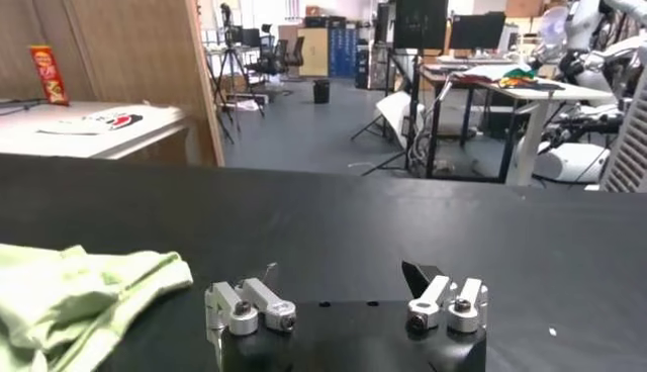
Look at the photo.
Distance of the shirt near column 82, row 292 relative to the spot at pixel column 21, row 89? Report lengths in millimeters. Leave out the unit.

1945

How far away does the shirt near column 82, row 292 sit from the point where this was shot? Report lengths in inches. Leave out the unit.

10.9

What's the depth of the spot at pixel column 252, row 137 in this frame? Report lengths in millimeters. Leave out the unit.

3545

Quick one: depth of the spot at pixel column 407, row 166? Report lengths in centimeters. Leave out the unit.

234.8

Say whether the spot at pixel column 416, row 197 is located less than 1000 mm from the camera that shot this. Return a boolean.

true

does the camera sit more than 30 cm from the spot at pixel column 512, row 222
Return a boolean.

true

